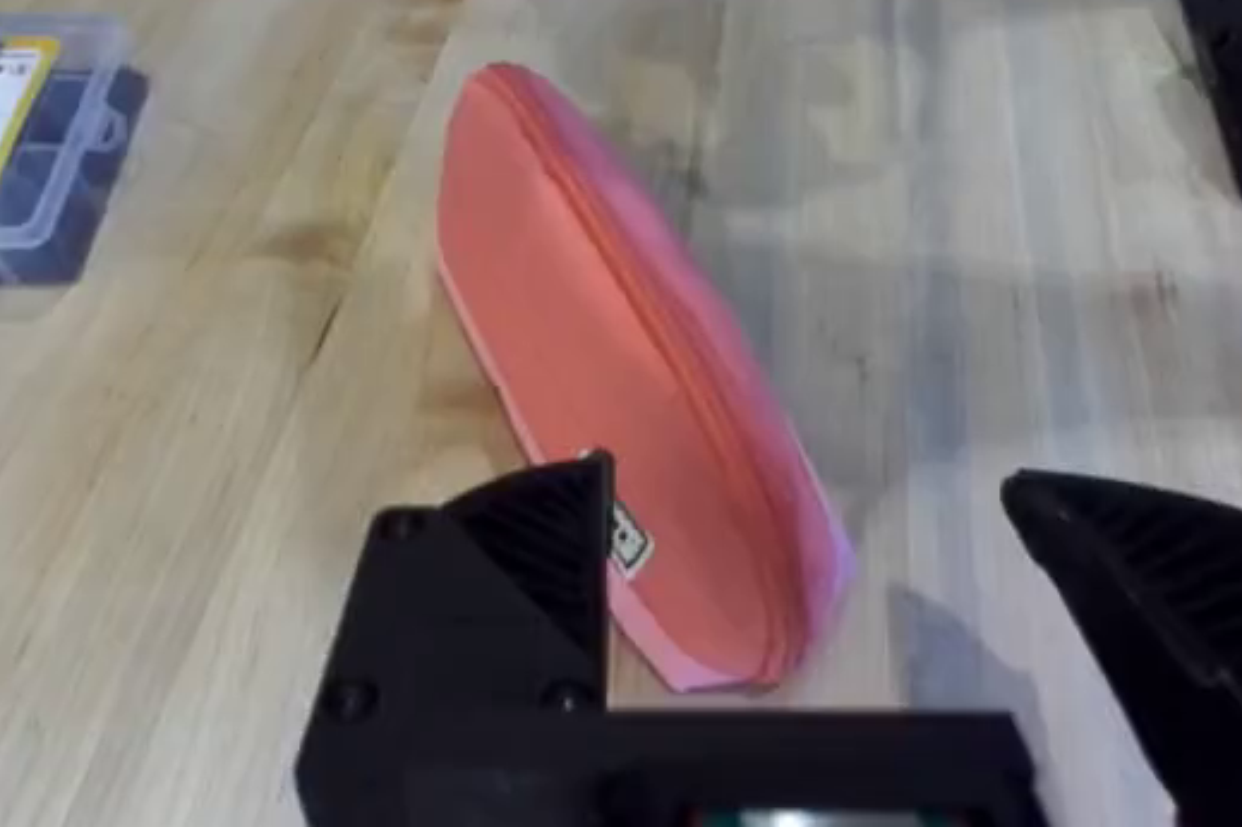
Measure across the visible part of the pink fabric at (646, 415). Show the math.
True span ≈ 20.8 cm
Edge pixels: (468, 83), (785, 672)
Apparent span = √((785 − 468)² + (672 − 83)²) = 669 px
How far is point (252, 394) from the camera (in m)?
0.332
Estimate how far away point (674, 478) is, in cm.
23.4
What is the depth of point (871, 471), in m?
0.318
